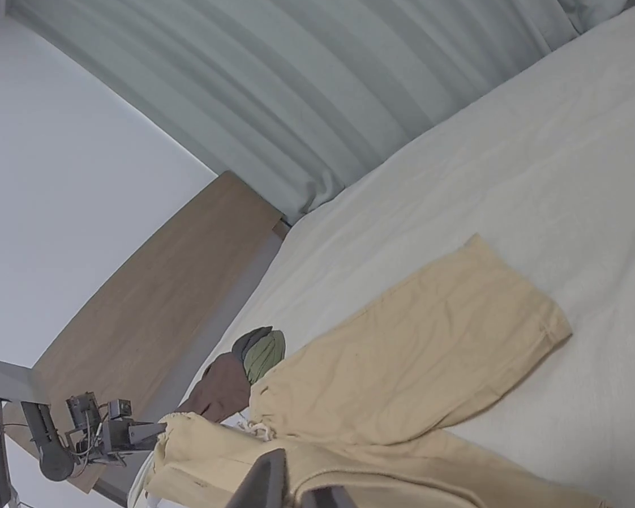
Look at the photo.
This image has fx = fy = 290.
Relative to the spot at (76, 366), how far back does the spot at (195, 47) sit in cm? 36.9 cm more distance.
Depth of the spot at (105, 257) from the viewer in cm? Roughly 100.4 cm.
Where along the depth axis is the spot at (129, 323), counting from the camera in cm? Looks like 91.8 cm.
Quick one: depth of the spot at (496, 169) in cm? Its depth is about 51.3 cm.
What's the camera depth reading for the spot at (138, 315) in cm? Estimated at 95.1 cm.
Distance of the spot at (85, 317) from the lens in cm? Its depth is about 83.2 cm.
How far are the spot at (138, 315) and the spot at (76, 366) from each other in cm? Roughly 29.3 cm.
